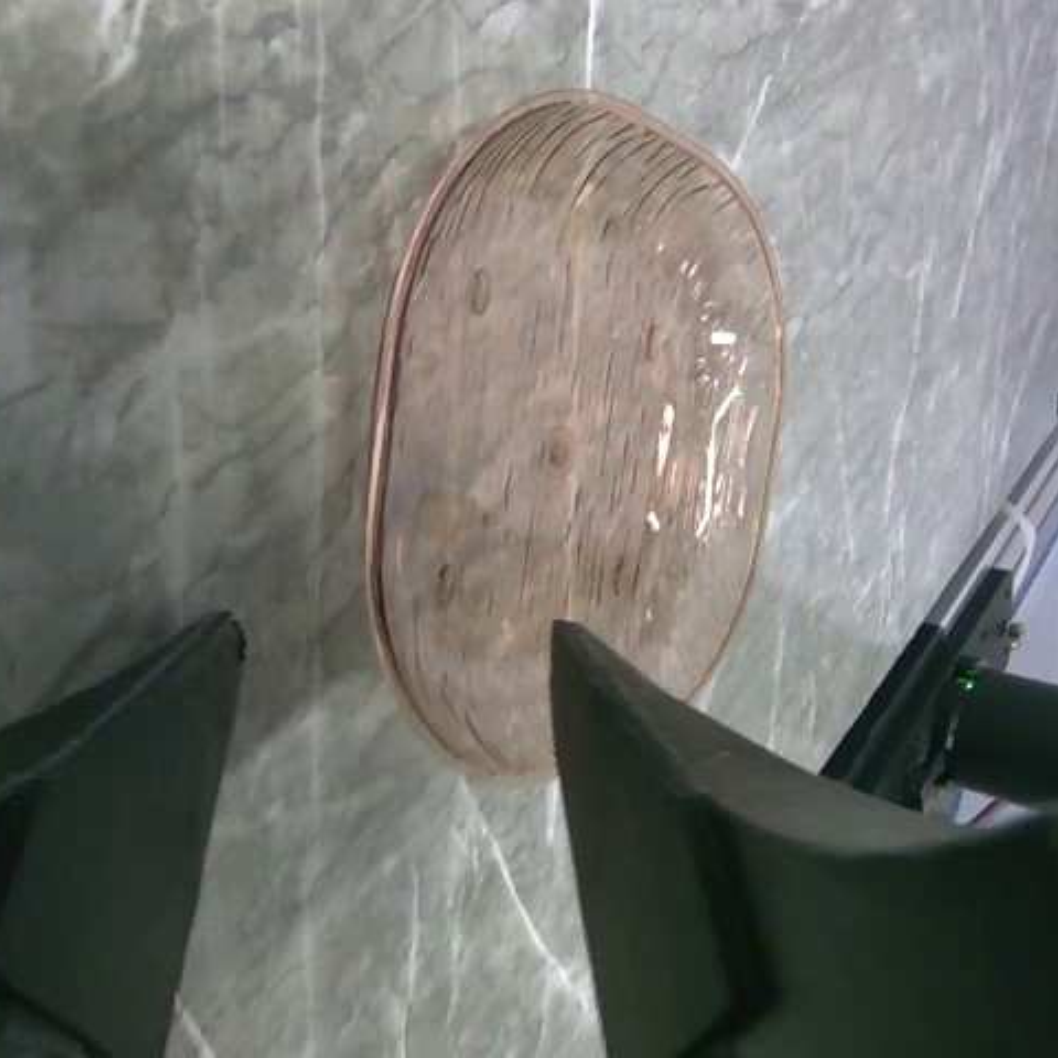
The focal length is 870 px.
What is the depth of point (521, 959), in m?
0.23
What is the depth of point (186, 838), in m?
0.12
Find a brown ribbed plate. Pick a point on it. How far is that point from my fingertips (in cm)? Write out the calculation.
Where the fingertips would meet: at (392, 637), depth ≈ 14.9 cm
Brown ribbed plate: at (578, 375), depth ≈ 21.0 cm
Ahead = object depth - fingertip depth = 21.0 - 14.9 = 6.1 cm
Right of the fingertips ≈ 4.3 cm
Down from the fingertips ≈ -5.6 cm
Total distance = √(ahead² + right² + down²) = √(6.1² + 4.3² + (-5.6)²) = 9.3 cm
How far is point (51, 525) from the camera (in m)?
0.13
